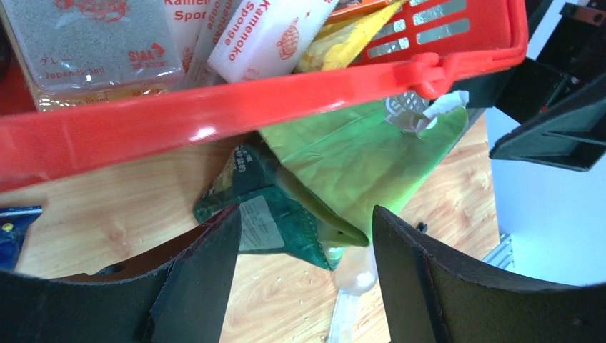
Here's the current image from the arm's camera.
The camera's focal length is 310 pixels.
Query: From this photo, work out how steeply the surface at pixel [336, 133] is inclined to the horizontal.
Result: 31 degrees
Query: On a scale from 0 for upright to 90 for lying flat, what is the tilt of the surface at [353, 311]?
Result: 90 degrees
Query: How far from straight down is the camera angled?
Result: 37 degrees
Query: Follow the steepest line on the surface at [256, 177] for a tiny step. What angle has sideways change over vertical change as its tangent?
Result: 18 degrees
